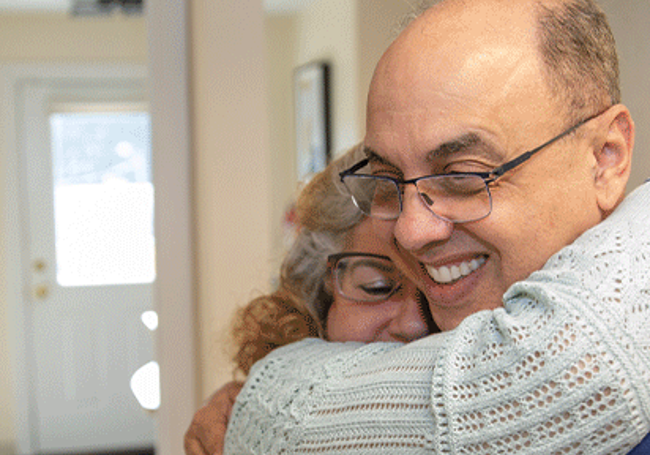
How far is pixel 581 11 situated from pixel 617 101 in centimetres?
10

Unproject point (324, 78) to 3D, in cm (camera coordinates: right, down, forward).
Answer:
(-1, -87, 607)

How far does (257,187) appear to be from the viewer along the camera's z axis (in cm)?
229

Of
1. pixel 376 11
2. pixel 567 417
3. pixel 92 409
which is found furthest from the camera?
pixel 92 409

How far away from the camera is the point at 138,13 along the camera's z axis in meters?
6.04

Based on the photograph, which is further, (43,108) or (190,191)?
(43,108)

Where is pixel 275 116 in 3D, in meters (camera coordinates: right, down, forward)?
(-0.35, -0.77, 7.20)

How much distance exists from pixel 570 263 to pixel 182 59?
1795mm

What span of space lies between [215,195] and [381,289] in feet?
3.77

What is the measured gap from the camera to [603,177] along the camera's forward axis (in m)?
1.05

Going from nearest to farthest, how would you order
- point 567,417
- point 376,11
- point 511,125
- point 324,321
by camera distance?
1. point 567,417
2. point 511,125
3. point 324,321
4. point 376,11

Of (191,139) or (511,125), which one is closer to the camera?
(511,125)

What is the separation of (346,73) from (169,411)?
11.8 ft

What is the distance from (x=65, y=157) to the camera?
6.62 metres

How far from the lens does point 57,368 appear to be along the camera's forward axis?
6542 millimetres

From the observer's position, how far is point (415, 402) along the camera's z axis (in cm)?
81

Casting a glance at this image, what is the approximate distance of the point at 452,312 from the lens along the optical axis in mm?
1079

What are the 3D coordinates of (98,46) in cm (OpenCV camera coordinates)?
(-145, -115, 659)

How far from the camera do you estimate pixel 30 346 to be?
6.50 m

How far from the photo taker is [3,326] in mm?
6533

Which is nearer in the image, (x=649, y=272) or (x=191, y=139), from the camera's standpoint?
(x=649, y=272)

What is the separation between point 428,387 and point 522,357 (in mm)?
88

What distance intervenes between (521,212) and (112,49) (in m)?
5.94
